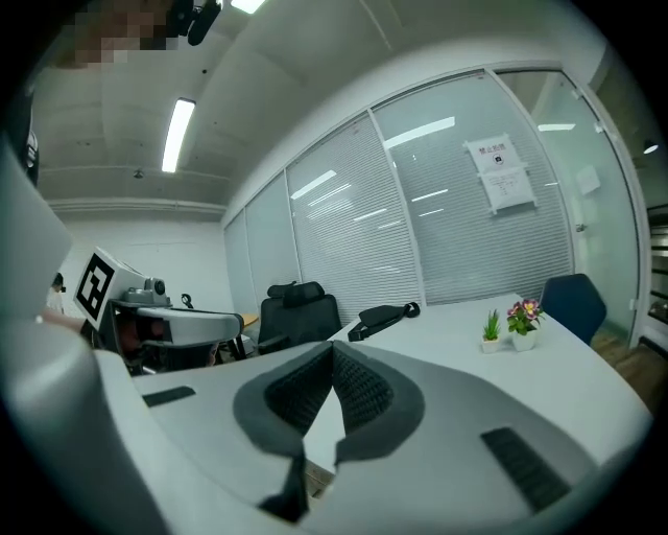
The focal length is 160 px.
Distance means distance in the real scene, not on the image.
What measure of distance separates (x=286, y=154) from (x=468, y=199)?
1.856 meters

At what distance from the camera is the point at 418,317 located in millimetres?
784

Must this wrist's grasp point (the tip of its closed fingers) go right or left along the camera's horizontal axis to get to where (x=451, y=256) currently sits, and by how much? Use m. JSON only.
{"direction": "right", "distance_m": 0.721}

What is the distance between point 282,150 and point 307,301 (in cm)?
179.9

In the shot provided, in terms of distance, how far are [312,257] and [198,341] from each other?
4.422 feet

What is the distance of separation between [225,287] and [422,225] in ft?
11.178

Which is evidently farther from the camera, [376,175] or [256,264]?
[256,264]

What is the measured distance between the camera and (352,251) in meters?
1.207

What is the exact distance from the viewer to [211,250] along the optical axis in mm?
2735

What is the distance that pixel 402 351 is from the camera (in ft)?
1.672

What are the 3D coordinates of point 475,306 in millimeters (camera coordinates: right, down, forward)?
(754, 218, 658)

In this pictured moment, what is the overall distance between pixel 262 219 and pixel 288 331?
4.957 feet

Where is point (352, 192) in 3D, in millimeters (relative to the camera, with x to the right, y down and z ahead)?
(146, -571, 1165)

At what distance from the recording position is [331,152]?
1.251 meters

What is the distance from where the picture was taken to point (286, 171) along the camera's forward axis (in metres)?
1.602

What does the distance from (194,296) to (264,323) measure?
2.226 metres

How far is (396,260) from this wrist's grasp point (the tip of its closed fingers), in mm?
1012

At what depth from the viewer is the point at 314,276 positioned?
1.453m

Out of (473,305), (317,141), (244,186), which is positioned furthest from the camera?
(244,186)

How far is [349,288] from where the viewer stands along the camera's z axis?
4.085 feet

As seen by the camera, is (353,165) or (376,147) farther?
(353,165)

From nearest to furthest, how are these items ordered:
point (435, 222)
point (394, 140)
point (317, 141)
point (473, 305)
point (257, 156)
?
point (473, 305), point (435, 222), point (394, 140), point (317, 141), point (257, 156)

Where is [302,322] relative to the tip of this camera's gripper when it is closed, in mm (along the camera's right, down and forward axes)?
(-230, 374, 1033)

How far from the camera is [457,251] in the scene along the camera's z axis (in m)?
0.803

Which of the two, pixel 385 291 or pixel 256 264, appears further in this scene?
pixel 256 264

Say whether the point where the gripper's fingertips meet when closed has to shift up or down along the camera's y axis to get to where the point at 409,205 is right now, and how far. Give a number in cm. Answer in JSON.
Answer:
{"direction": "up", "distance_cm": 45.0}

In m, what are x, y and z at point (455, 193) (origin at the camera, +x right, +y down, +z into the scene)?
(0.741, -0.437, 0.770)
